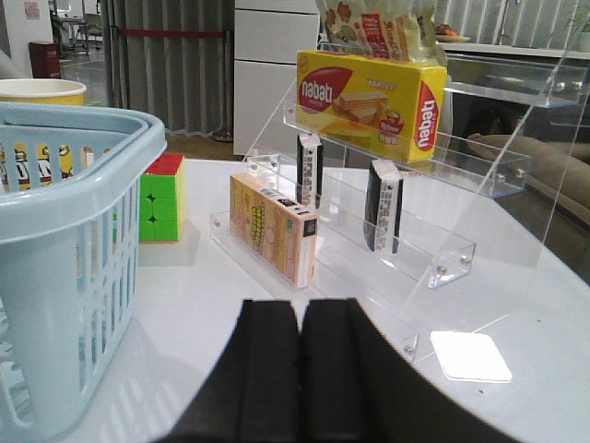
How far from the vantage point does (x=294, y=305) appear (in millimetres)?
463

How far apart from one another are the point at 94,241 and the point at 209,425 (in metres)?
0.262

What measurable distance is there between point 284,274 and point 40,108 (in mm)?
280

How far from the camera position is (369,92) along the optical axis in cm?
46.7

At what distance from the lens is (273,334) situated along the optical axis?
0.095 m

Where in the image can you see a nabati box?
(373, 92)

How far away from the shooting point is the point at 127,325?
0.401m

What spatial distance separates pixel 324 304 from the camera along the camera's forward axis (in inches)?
4.32

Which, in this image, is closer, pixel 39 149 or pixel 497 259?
pixel 39 149

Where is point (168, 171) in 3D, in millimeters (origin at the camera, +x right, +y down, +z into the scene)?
(-150, -48, 549)

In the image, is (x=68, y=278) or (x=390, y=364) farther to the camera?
(x=68, y=278)

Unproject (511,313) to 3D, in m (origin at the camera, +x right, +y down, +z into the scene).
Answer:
(0.228, 0.107, 0.477)

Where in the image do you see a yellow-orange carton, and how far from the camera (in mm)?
(275, 227), 495 mm

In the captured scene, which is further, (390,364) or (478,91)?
(478,91)

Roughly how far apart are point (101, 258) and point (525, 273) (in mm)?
483

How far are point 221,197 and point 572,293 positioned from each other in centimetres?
49.1

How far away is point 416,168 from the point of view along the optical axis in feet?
1.486

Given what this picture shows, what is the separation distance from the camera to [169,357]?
0.385 m

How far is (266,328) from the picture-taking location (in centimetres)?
9.7
